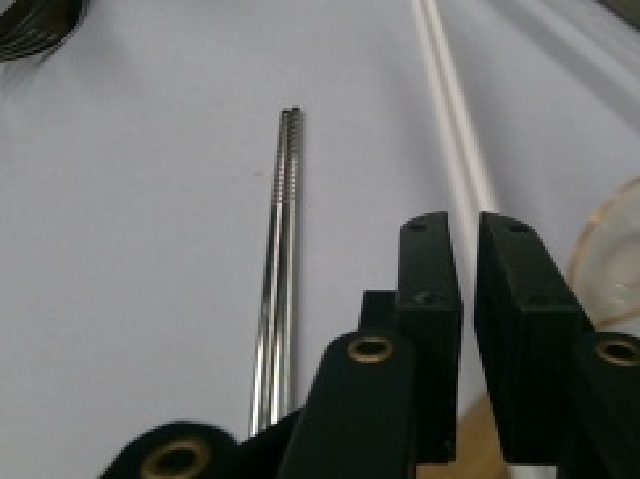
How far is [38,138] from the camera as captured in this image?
0.233m

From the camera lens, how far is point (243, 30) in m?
0.233

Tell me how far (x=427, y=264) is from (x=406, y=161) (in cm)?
10.3

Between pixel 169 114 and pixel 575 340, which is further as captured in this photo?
pixel 169 114

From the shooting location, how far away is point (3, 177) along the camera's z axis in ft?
0.743

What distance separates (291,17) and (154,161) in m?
0.080

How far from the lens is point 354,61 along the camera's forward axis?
8.20 inches

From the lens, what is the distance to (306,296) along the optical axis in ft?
0.550

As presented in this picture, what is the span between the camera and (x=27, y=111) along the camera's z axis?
0.242 metres

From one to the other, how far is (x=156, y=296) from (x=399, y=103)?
99mm

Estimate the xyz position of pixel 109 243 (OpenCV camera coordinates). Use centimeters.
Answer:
(-6.7, 0.1, 19.7)

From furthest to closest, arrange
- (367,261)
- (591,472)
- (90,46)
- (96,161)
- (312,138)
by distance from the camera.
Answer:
(90,46)
(96,161)
(312,138)
(367,261)
(591,472)

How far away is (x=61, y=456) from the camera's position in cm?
16.5

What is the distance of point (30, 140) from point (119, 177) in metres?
0.048

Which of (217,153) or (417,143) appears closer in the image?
(417,143)

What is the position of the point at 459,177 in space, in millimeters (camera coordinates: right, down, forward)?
(42, -19, 168)

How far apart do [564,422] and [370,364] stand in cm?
2.5

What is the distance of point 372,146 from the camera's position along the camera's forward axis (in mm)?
187

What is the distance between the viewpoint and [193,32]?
0.241 m

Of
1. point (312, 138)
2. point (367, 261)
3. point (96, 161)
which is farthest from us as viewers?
point (96, 161)

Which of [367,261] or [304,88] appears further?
[304,88]

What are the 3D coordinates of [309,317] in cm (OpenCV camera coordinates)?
(-0.2, 2.2, 16.4)

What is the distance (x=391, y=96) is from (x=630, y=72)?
0.263 feet
